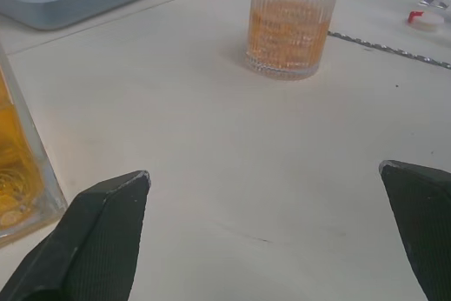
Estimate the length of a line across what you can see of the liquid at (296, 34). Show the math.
Actual span: about 6.2 cm
Edges: (248, 31), (325, 37)
Span in pixels = sqrt((325 - 248)^2 + (37 - 31)^2) = 77 px
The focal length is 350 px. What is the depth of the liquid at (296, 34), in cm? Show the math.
Distance = focal length * actual span / span in pixels = 350 * 6.2 / 77 = 28.2 cm
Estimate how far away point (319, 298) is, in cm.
15.2
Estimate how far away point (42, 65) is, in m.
0.292
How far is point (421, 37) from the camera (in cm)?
38.2
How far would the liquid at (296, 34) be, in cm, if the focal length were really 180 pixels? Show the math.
Distance = focal length * actual span / span in pixels = 180 * 6.2 / 77 = 14.5 cm
